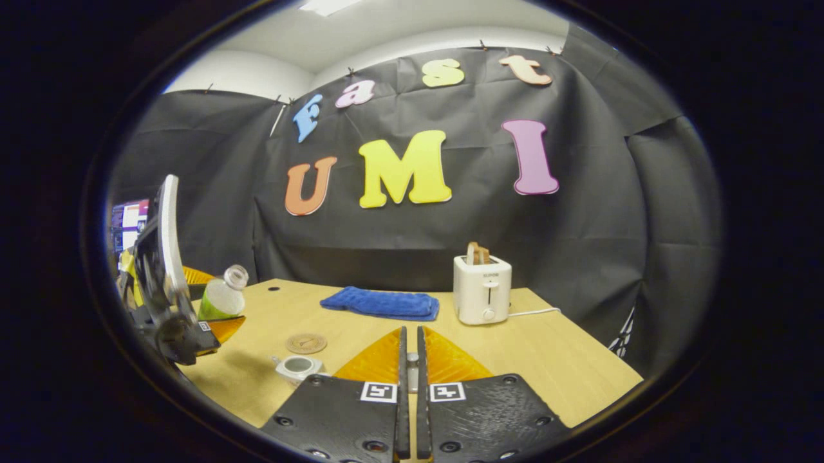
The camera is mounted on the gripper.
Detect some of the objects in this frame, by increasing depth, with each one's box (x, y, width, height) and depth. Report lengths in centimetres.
- round wooden coaster: [286, 333, 41, 21]; 34.2 cm
- white toaster: [453, 255, 59, 70]; 42.3 cm
- blue towel: [320, 286, 119, 35]; 54.3 cm
- yellow letter M: [359, 130, 92, 78]; 68.9 cm
- orange letter U: [285, 157, 52, 59]; 86.3 cm

